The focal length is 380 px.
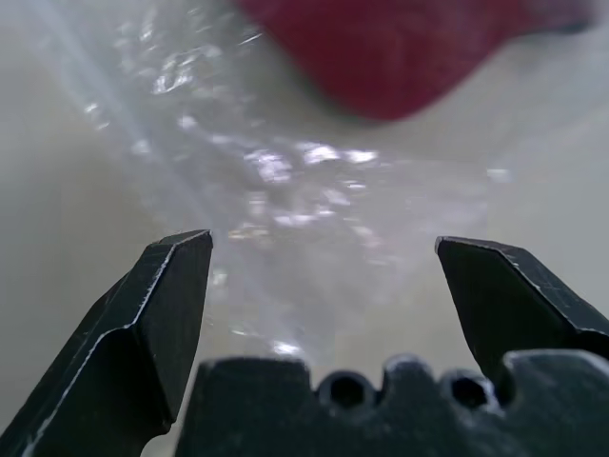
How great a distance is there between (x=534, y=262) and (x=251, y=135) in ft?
0.39

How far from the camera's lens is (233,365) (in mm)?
53

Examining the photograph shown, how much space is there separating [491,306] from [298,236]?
3.39 inches

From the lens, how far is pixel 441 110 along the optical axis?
18.3 centimetres

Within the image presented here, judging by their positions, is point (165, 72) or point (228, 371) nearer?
point (228, 371)

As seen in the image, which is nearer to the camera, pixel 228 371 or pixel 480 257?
pixel 228 371

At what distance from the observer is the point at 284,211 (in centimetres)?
15.5

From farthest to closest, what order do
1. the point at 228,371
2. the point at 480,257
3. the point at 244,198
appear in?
1. the point at 244,198
2. the point at 480,257
3. the point at 228,371

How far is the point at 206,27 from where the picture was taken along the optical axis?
0.17 metres

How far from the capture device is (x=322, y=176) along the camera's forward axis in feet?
0.53

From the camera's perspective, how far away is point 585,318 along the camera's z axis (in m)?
0.06

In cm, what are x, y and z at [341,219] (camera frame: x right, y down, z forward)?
(1.7, -0.3, 15.8)

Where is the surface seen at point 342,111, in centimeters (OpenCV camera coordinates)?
(1.9, -5.2, 17.2)

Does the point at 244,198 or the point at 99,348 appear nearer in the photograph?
the point at 99,348

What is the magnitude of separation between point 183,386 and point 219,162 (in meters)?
0.10

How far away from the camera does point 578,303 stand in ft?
0.20

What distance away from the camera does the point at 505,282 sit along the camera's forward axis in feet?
0.24

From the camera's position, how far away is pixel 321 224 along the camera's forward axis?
0.16m

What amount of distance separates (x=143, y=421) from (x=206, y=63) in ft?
0.48

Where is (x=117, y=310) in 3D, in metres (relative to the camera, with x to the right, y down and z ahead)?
(-0.029, 0.013, 0.059)

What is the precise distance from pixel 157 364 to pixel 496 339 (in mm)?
65

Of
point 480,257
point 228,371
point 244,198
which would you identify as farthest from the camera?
point 244,198

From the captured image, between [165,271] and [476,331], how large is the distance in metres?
0.07
